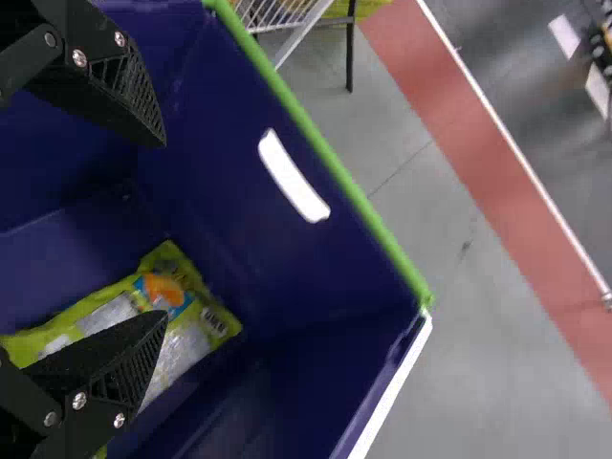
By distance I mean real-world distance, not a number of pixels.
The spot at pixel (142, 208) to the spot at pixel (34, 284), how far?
Just about 15.5 cm.
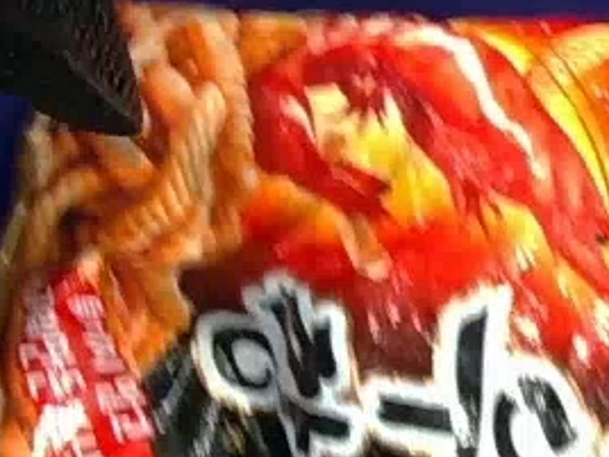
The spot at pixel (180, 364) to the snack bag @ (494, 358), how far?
Just about 6.9 cm.
